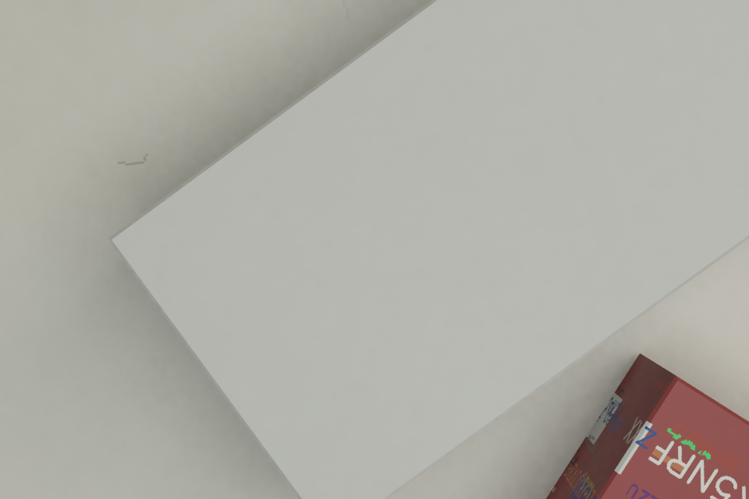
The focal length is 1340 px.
1. Can you tell how far point <392, 214> is from the camera?
a. 47.0 cm b. 31.3 cm
b. 31.3 cm
2. What's the length of the vector from point <309, 202> to point <392, 214>?
a. 3.1 cm b. 7.8 cm c. 4.9 cm d. 2.0 cm
d. 2.0 cm
3. Is point <234, 366> out past 50 cm from the camera?
a. No b. Yes
a. No
4. Give the depth of point <336, 175> relative to the camera.
a. 18.2 cm b. 53.7 cm c. 31.3 cm d. 10.6 cm
c. 31.3 cm
5. Find the distance between point <309, 202> and the camera.
a. 54.4 cm b. 31.3 cm
b. 31.3 cm
6. Point <209, 29> is how far from the camera?
a. 64.1 cm b. 36.8 cm
b. 36.8 cm
7. Who's closer to the camera, point <250, 200> or point <257, 62>?
a. point <257, 62> b. point <250, 200>
b. point <250, 200>
